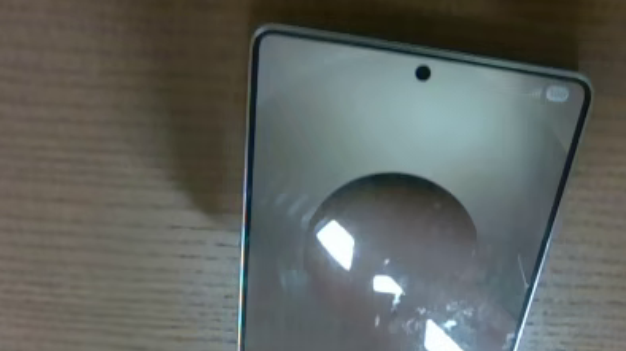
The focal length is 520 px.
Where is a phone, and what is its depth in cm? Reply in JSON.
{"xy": [409, 158], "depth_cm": 12.4}
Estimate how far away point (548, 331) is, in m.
0.152
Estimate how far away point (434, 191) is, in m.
0.127
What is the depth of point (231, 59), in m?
0.121
